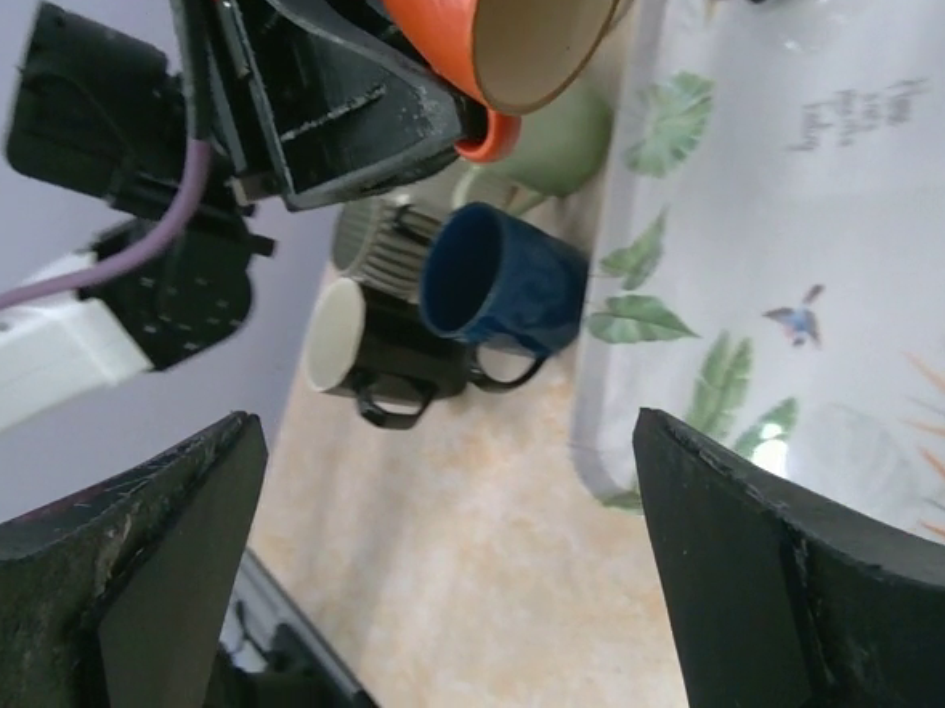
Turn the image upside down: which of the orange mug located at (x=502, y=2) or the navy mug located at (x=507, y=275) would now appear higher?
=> the navy mug
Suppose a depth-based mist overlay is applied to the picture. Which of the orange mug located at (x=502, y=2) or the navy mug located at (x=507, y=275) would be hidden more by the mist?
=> the navy mug
